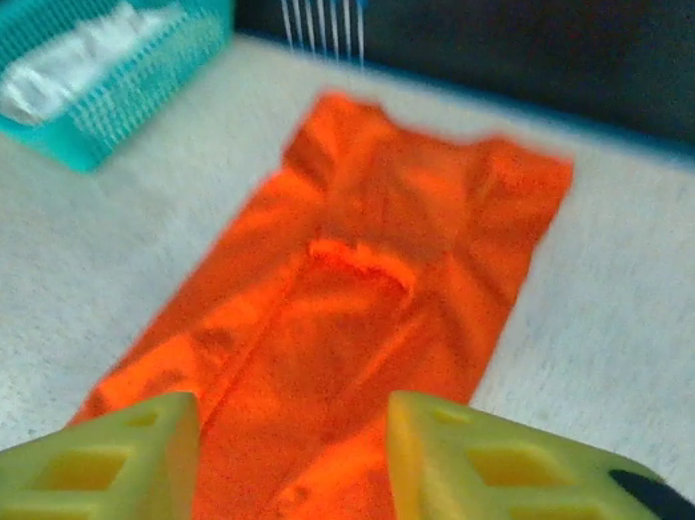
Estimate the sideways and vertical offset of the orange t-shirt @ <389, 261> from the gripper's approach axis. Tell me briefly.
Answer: Move 3.3 inches to the right and 5.8 inches down.
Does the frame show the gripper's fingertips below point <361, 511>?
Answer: No.
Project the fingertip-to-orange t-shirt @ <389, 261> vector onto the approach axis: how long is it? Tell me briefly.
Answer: 12.1 inches from the fingertips.
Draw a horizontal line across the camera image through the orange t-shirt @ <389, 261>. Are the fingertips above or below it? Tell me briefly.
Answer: In the camera image, the fingertips are below the orange t-shirt @ <389, 261>.
